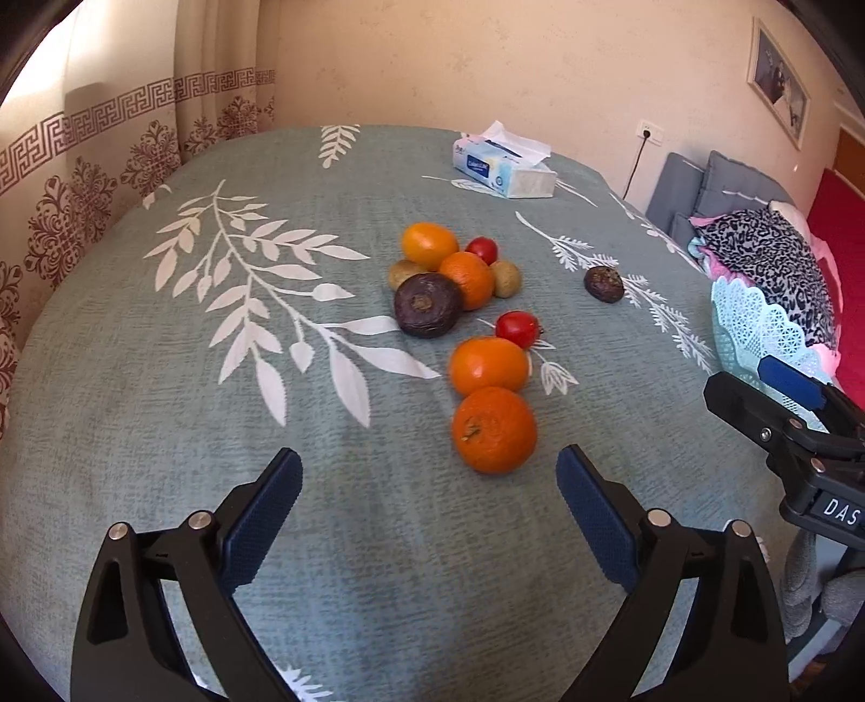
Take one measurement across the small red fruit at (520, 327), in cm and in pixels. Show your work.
Physical size ≈ 2.9 cm
Endpoints: (498, 317), (539, 337)
Size in the image = √((539 − 498)² + (337 − 317)²) = 46 px
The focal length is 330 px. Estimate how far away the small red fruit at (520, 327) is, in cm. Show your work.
Distance from the camera = focal length × physical size / size in the image = 330 × 2.9 / 46 = 20.8 cm
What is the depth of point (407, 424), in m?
0.16
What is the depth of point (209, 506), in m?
0.12
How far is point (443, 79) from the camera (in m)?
0.84
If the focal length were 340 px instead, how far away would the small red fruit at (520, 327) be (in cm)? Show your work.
Distance from the camera = focal length × physical size / size in the image = 340 × 2.9 / 46 = 21.4 cm
